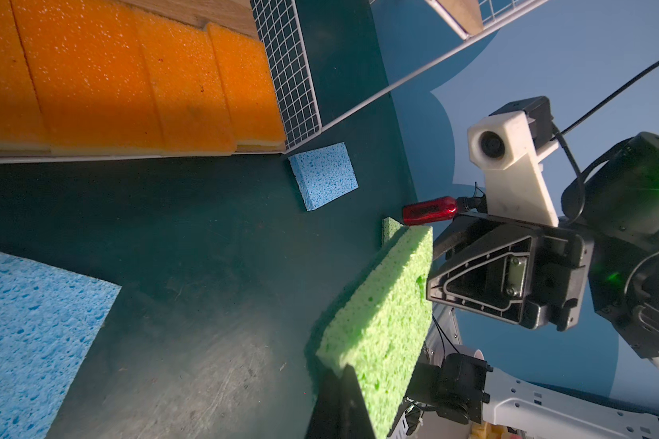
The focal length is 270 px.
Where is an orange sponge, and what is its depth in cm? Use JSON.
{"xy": [197, 128], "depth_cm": 25.2}
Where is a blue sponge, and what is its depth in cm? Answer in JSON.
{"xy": [324, 173], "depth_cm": 40.5}
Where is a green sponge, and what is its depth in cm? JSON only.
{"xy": [374, 335], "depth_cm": 9.9}
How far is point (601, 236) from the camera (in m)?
0.21
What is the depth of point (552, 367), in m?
0.65
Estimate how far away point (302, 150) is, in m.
0.40
